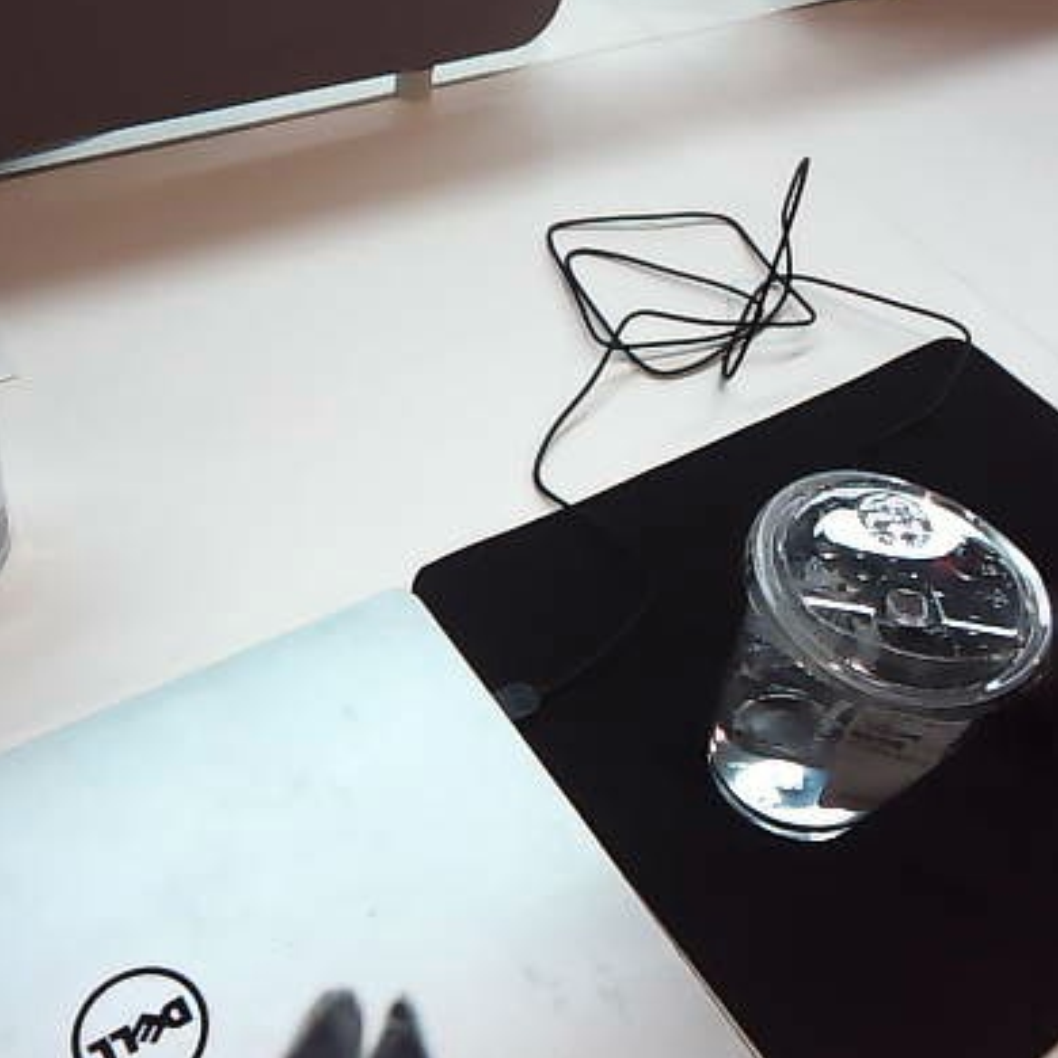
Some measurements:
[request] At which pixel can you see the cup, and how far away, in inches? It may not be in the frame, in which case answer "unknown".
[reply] [872, 649], 14.9 inches
